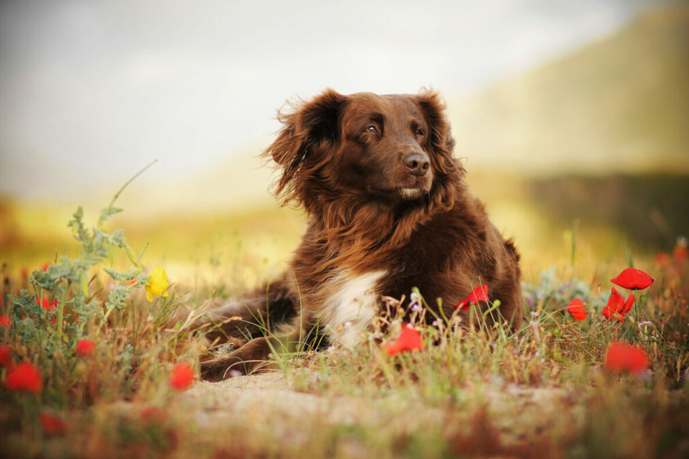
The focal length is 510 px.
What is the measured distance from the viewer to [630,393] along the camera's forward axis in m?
2.10

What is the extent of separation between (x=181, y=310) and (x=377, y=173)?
1.74 meters

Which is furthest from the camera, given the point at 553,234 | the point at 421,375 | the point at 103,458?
the point at 553,234

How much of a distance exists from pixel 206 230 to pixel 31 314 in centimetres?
652

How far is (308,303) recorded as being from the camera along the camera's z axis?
3356 mm

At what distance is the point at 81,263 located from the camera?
2.24 metres

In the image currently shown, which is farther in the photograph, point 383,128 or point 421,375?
point 383,128

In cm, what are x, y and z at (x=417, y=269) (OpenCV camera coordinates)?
(43, 23, 300)

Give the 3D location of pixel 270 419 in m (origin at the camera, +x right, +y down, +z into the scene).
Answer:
(-0.26, 0.67, 1.79)

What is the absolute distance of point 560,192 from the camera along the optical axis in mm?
11200

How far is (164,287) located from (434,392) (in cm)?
149

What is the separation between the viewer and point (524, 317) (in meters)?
3.86

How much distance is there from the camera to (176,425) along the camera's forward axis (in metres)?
1.69

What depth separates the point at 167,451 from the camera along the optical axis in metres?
1.60

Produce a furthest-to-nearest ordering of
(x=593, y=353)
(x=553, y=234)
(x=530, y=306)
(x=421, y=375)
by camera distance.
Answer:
(x=553, y=234)
(x=530, y=306)
(x=593, y=353)
(x=421, y=375)

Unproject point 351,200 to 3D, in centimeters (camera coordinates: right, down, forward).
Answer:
(5, -19, 342)

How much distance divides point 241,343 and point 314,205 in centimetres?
110

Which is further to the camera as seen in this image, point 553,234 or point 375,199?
point 553,234

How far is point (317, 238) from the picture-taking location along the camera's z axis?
11.6ft

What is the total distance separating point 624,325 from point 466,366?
7.09ft

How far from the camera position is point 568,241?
521cm

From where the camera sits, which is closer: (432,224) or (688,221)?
(432,224)

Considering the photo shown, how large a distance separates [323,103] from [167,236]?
7.05 metres
